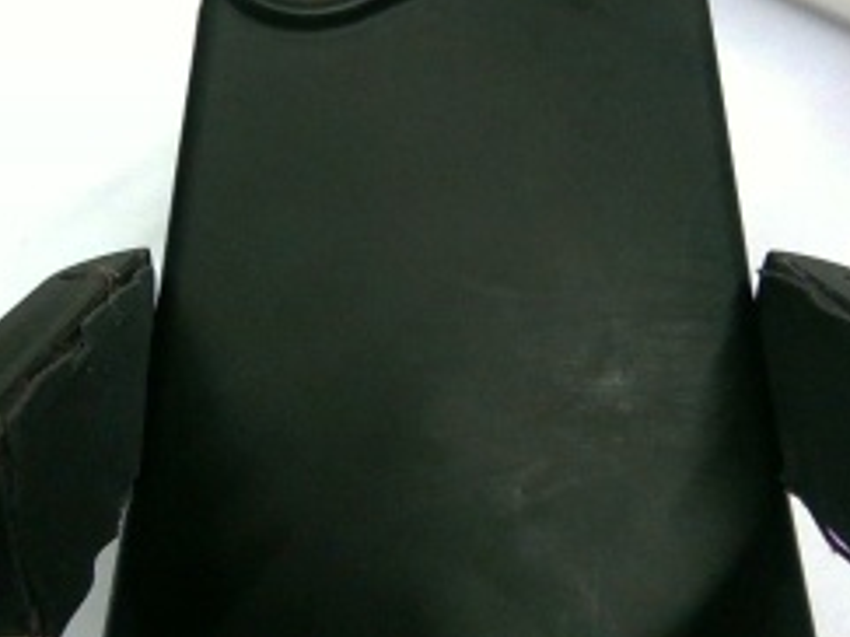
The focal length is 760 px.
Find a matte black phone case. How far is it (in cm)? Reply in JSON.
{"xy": [459, 498], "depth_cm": 7.8}
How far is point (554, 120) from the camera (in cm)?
9.4
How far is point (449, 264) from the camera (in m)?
0.087
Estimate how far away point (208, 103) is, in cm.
9.5
